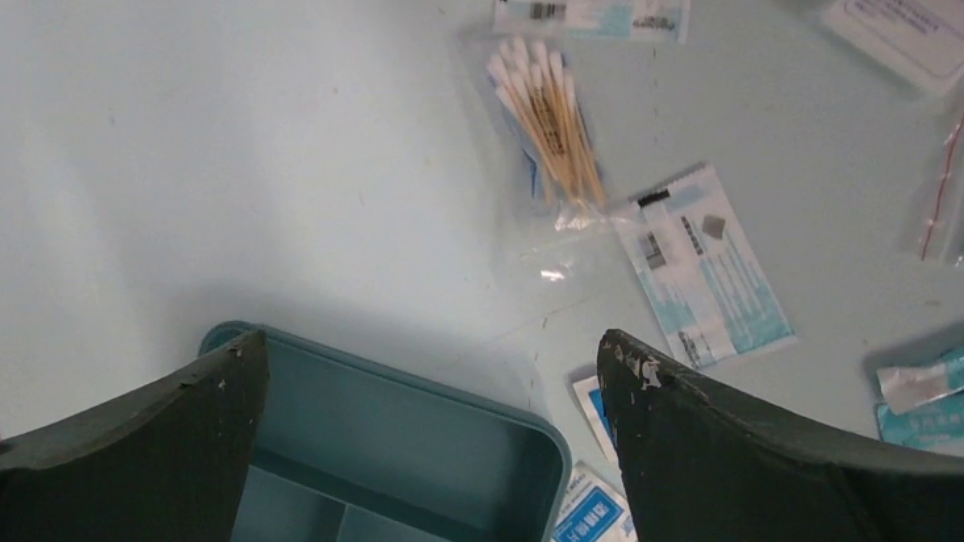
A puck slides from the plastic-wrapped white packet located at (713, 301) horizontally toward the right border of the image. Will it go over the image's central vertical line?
no
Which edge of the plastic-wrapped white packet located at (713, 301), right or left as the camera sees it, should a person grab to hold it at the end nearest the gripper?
left
